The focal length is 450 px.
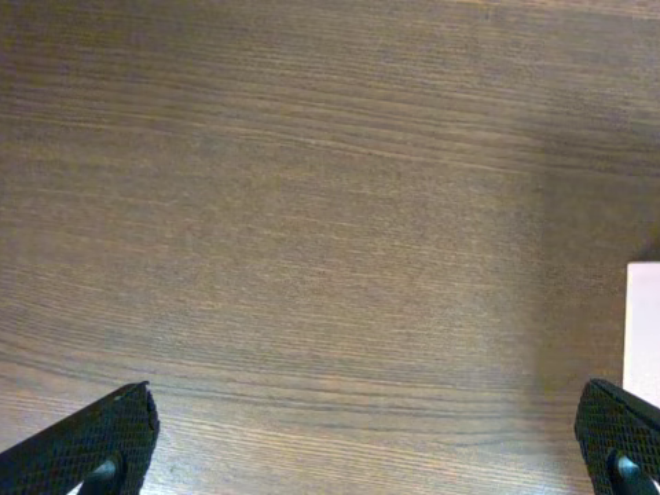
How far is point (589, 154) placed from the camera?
0.260m

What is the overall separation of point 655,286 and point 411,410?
154mm

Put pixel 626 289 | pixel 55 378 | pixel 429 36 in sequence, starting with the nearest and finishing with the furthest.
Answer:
pixel 626 289 < pixel 429 36 < pixel 55 378

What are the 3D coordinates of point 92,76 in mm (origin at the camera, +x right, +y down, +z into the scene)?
(-155, -112, 306)

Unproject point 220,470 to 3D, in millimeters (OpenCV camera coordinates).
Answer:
(-67, 139, 282)

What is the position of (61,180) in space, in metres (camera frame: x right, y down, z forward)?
(-0.174, -0.043, 0.306)

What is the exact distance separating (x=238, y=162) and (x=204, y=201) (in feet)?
0.108

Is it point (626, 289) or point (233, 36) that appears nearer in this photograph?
point (626, 289)

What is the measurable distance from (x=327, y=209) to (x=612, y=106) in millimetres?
187

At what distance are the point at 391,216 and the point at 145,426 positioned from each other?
7.99 inches

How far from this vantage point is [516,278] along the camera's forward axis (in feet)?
0.862

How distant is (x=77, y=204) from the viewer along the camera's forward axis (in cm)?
30.3

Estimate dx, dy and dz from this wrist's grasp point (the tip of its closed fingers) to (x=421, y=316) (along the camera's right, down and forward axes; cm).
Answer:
(4.8, 0.9, 17.5)

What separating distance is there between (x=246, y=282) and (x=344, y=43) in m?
0.164

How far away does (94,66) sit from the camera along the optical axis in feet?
1.005

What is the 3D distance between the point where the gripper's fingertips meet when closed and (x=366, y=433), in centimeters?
19.4

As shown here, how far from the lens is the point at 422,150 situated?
0.274m

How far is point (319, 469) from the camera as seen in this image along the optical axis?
0.899 feet

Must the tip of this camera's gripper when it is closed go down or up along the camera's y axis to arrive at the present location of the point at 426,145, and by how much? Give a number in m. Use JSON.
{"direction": "up", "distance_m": 0.098}

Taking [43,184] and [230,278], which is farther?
[43,184]

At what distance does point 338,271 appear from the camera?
0.278 metres

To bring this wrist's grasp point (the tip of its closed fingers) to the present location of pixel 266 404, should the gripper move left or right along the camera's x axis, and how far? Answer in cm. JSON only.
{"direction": "left", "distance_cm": 4.7}

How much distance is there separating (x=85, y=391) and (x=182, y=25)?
9.58 inches

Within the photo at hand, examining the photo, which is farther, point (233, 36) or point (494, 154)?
point (233, 36)

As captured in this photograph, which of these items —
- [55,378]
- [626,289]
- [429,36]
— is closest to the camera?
[626,289]

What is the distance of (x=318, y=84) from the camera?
0.285m

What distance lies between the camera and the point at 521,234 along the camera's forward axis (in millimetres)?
263
